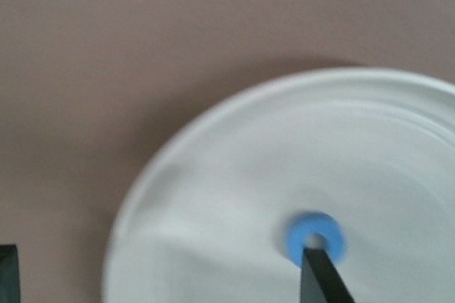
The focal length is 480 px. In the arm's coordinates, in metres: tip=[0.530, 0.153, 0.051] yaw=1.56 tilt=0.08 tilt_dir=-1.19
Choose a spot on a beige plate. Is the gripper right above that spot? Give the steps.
Beige plate: at (441, 158)
Going straight down, the gripper lands at: (177, 209)
Offset right in the image ≈ 0.111 m
Offset up in the image ≈ 0.022 m
Image right, in the arm's axes = (cos(yaw), sin(yaw)) = (cos(1.56), sin(1.56)) = (0.011, 1.000)
Image up, in the arm's axes = (-sin(yaw), cos(yaw)) = (-1.000, 0.011)
Move = offset right × image right + offset up × image up = 0.111 × (0.011, 1.000) + 0.022 × (-1.000, 0.011) = (-0.021, 0.111) m
Target = tip + move = (0.530, 0.153) + (-0.021, 0.111) = (0.509, 0.264) m
Length of the move = √((-0.021)² + 0.111²) = 0.113 m
Lined up (within 0.02 m)? 0.113 ≥ 0.02, so no
